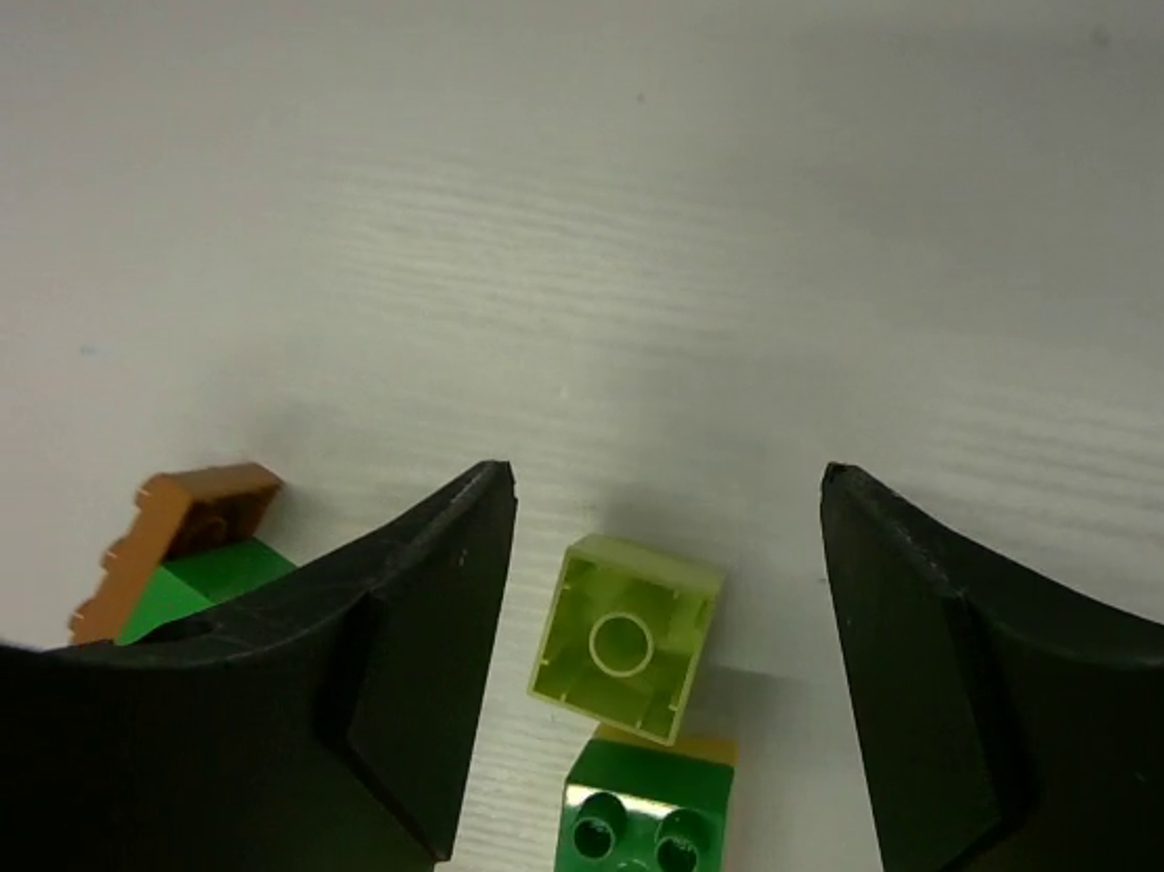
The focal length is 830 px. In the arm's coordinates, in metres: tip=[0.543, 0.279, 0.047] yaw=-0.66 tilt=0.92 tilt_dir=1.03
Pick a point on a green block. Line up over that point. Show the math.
Green block: pixel (632, 608)
Going straight down, the gripper lands at: (691, 468)
Offset right in the picture: about -0.010 m
Offset up in the picture: about -0.027 m
Picture right, in the arm's axes = (cos(yaw), sin(yaw)) = (cos(-0.66), sin(-0.66)) = (0.790, -0.613)
Picture up, in the arm's axes = (-sin(yaw), cos(yaw)) = (0.613, 0.790)
Move = offset right * picture right + offset up * picture up = -0.010 * (0.790, -0.613) + (-0.027) * (0.613, 0.790) = (-0.024, -0.015) m
New position = tip + move = (0.543, 0.279) + (-0.024, -0.015) = (0.519, 0.264) m
Distance to move = sqrt((-0.024)^2 + (-0.015)^2) = 0.028 m
Lined up already (within 0.02 m)? 0.028 >= 0.02, so no
